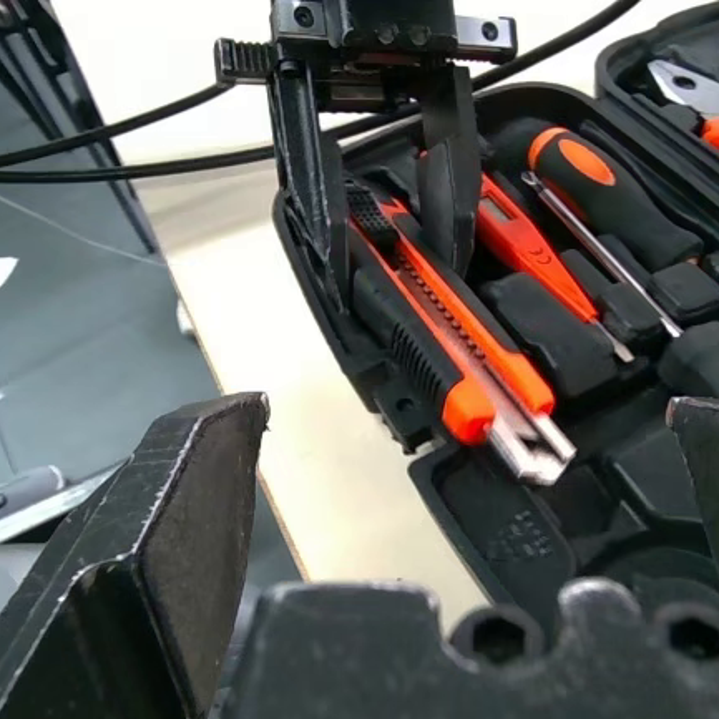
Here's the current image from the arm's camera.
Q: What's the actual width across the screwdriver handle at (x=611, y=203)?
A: The screwdriver handle at (x=611, y=203): about 0.9 inches.
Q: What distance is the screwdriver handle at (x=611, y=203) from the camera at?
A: About 9.4 inches from the camera.
